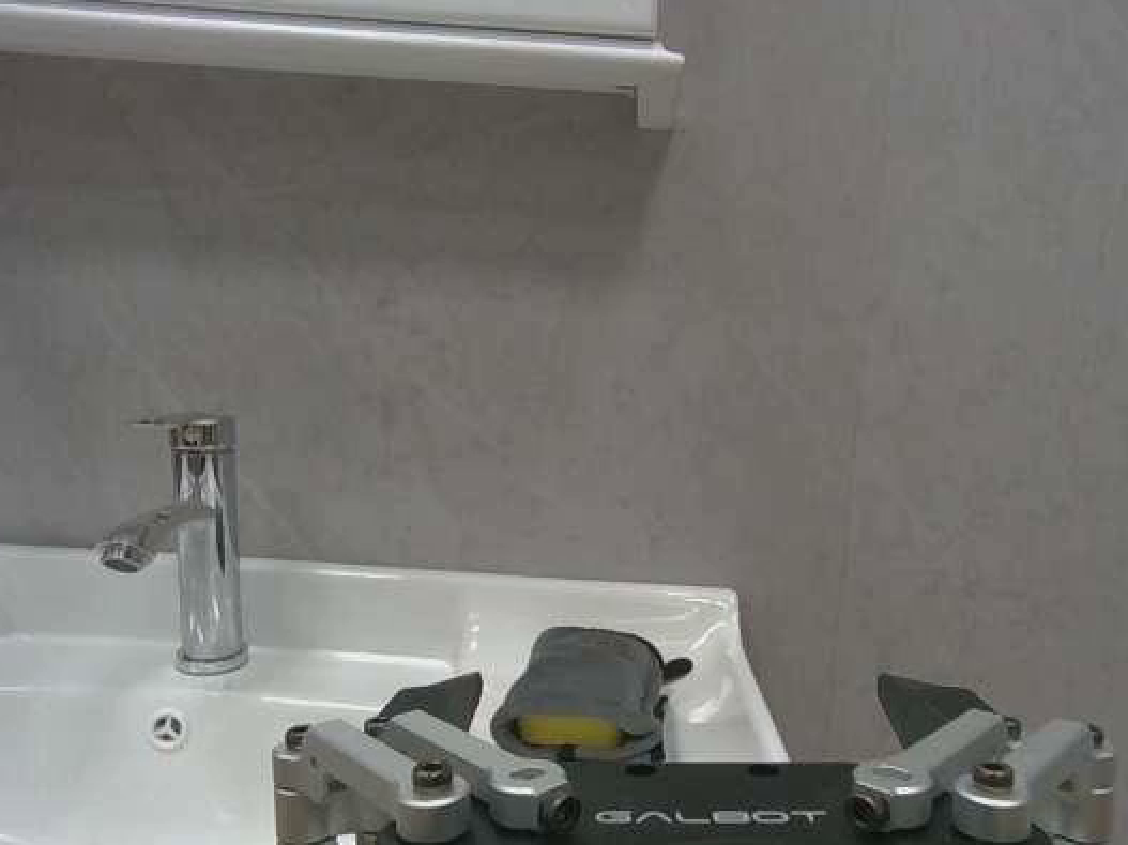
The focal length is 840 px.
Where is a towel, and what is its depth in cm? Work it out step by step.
Location: (583, 677)
Edges: (521, 675), (663, 722)
Span in the image = sqrt((663 - 521)^2 + (722 - 675)^2) = 150 px
Physical span: about 9.8 cm
Depth = focal length * physical span / span in the image = 840 * 9.8 / 150 = 54.9 cm
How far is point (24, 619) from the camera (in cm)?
66.1
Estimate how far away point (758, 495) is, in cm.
69.2
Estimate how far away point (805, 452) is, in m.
0.687
